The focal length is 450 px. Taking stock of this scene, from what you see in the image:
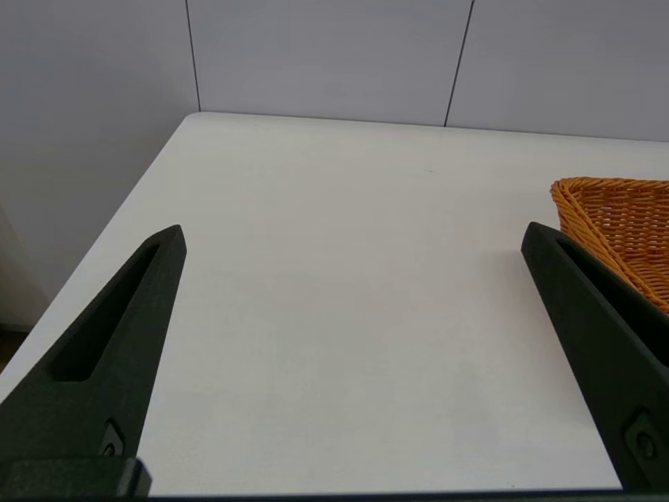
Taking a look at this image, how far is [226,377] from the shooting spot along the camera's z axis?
0.339 meters

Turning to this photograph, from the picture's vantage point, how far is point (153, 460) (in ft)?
0.938

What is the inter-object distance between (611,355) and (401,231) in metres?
0.423

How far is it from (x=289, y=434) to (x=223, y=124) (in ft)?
1.722

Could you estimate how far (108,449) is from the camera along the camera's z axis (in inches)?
2.89

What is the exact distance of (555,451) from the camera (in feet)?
1.038

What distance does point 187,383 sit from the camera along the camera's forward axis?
1.087 ft

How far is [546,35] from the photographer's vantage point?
66.6 cm

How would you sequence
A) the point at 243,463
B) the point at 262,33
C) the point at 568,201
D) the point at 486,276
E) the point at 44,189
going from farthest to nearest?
the point at 44,189
the point at 262,33
the point at 486,276
the point at 568,201
the point at 243,463

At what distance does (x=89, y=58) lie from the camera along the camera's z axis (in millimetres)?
712

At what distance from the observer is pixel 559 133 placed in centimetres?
76.6

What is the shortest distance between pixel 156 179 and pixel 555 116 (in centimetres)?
63.0

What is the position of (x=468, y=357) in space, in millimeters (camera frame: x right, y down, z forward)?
(112, 89, 376)

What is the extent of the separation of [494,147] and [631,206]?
27.8 centimetres

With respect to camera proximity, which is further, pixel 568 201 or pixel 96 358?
pixel 568 201

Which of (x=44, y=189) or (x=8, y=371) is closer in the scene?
(x=8, y=371)

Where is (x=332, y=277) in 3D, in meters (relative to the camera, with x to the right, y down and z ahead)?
(-0.002, 0.026, 0.438)

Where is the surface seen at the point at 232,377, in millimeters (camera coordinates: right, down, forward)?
(-78, 96, 339)

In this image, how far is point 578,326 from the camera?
0.100 metres

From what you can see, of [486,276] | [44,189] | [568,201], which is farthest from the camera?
[44,189]

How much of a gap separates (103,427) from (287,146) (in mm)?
610

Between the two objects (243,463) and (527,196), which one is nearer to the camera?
(243,463)

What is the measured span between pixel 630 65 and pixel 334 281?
611 mm
